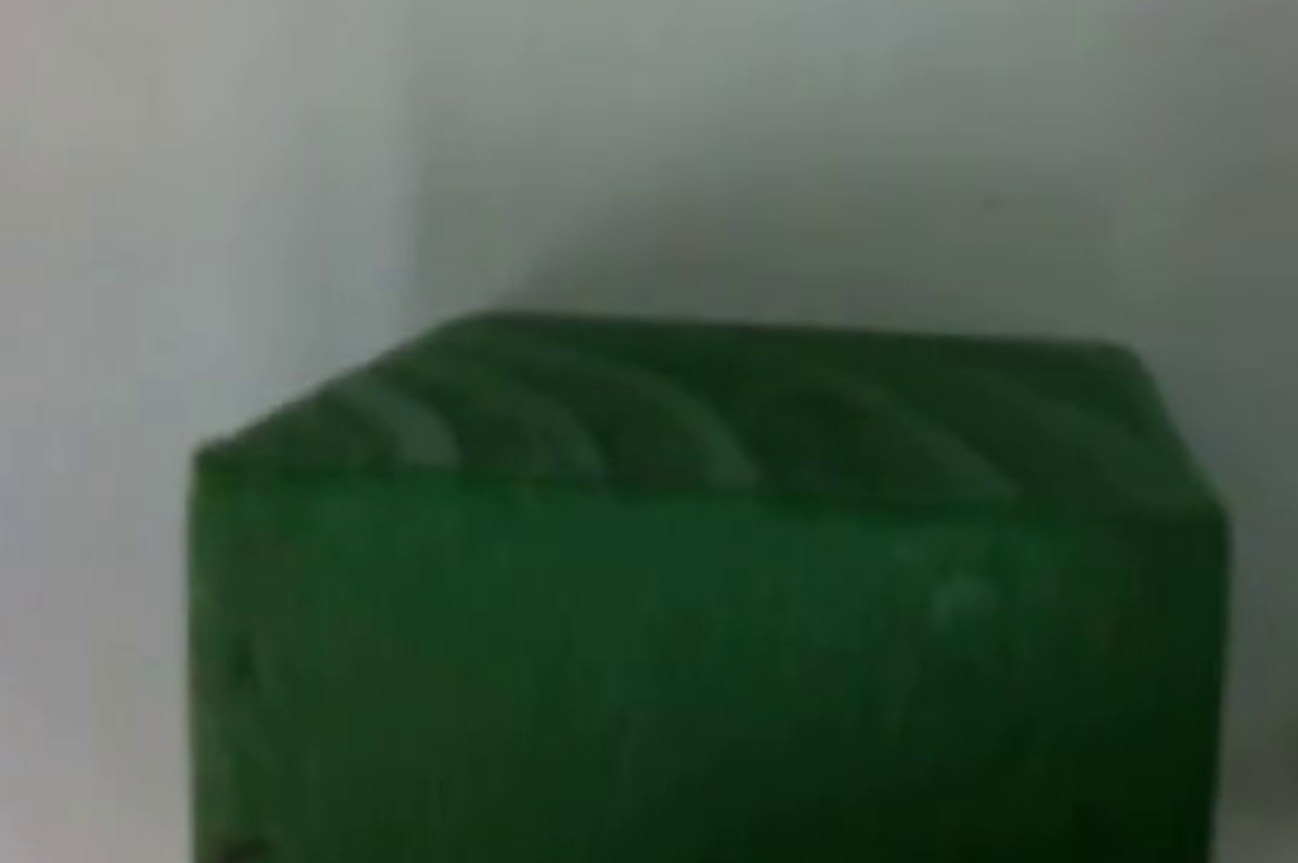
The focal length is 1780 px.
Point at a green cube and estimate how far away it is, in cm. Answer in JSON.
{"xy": [709, 653], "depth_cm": 8.4}
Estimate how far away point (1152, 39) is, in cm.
12.6
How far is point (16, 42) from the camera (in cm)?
13.5
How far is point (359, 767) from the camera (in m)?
0.086
